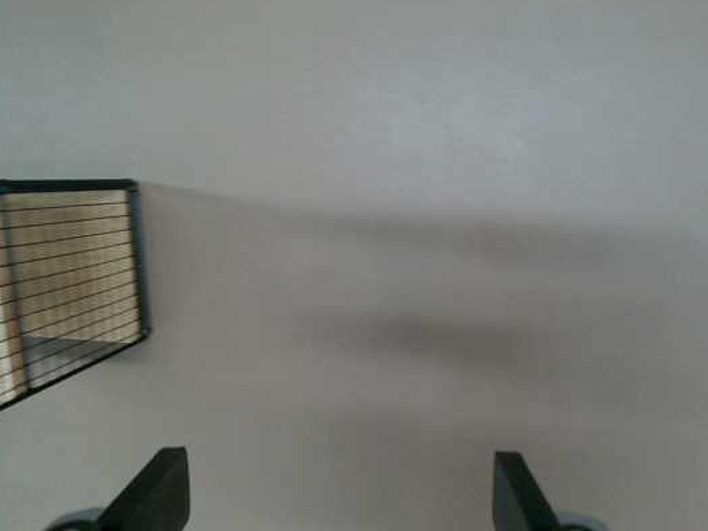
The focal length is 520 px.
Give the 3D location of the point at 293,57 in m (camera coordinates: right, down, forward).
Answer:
(-0.051, -0.178, 0.450)

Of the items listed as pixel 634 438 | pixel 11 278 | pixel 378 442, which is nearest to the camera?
pixel 11 278

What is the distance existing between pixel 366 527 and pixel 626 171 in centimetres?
41.3

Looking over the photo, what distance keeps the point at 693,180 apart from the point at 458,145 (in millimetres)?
185

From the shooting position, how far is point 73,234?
0.496 m

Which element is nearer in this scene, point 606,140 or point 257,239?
point 606,140

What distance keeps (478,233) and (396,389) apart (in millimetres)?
163

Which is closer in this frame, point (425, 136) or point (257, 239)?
point (425, 136)

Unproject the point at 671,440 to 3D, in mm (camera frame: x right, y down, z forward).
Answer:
(275, 151, 430)

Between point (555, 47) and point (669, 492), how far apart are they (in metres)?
0.393

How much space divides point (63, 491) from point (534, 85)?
2.141 feet

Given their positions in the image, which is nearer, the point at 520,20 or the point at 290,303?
the point at 520,20

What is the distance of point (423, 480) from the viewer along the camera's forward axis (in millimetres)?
493

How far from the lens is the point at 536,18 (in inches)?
15.69

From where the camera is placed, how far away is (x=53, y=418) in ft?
1.926

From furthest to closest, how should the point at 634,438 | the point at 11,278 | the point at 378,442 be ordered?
1. the point at 378,442
2. the point at 634,438
3. the point at 11,278

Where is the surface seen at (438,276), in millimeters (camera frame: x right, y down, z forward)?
(74, 9, 453)

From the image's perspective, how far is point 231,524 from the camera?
0.557 m

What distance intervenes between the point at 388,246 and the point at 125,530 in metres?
0.361

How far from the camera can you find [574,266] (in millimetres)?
423

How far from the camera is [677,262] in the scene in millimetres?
404

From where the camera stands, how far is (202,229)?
19.70 inches

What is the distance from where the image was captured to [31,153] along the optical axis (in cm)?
52.9
